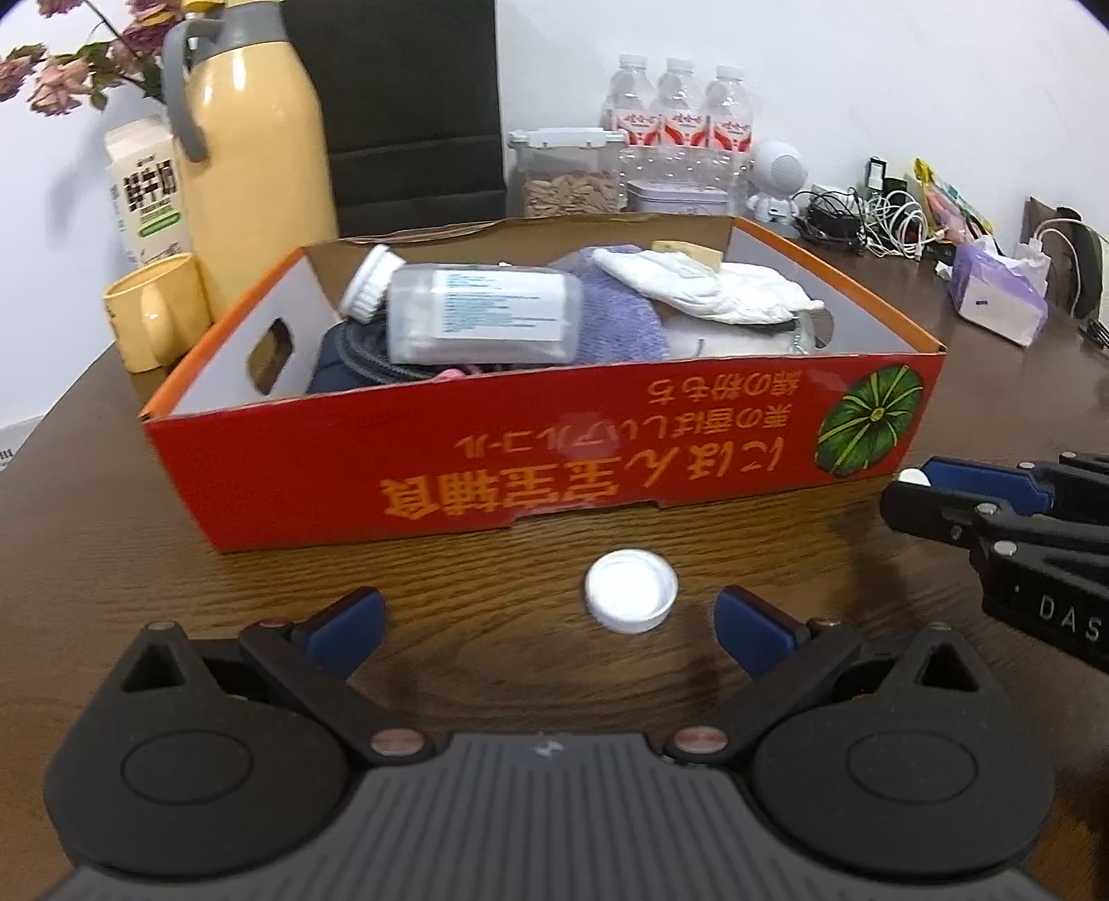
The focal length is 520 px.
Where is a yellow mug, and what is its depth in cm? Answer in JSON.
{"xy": [156, 308], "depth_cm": 29.1}
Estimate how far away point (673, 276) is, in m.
0.214
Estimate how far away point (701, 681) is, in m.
0.147
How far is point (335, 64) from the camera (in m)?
0.372
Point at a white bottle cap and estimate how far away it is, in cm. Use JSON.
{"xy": [629, 586], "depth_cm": 16.7}
